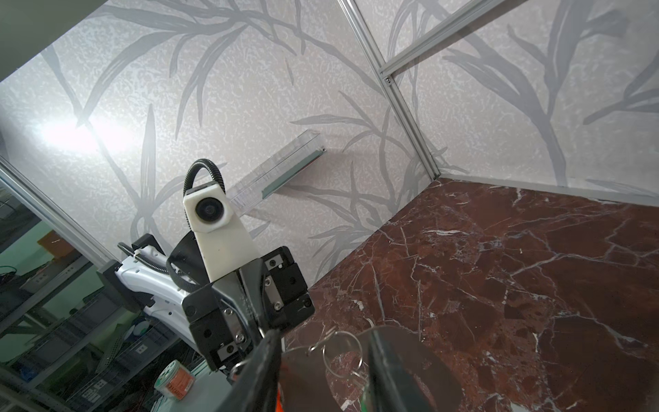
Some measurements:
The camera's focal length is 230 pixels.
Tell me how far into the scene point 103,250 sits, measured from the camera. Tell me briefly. By my estimate, point 103,250 is 709 millimetres from the camera.
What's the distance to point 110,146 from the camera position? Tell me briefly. The camera sees point 110,146 at a depth of 664 millimetres.
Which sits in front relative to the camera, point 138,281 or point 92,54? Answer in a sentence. In the depth comparison of point 138,281 and point 92,54, the closer one is point 138,281.
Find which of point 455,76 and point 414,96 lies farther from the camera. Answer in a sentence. Comparing how far point 455,76 and point 414,96 are from the camera, the farther is point 414,96.
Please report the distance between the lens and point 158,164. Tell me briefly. By my estimate, point 158,164 is 700 millimetres from the camera.
